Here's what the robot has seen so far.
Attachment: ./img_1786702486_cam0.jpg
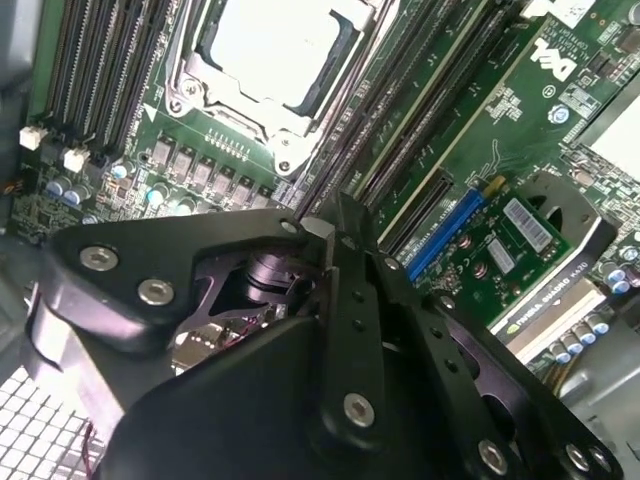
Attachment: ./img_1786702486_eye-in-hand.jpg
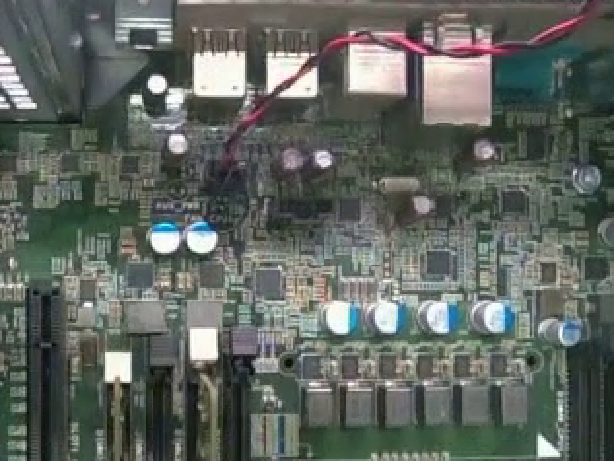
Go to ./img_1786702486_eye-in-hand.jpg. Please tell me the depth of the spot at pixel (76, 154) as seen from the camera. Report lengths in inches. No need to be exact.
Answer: It's 8 inches away.
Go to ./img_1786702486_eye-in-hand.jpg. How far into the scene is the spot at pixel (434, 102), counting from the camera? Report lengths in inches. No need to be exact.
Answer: It's about 7 inches away.
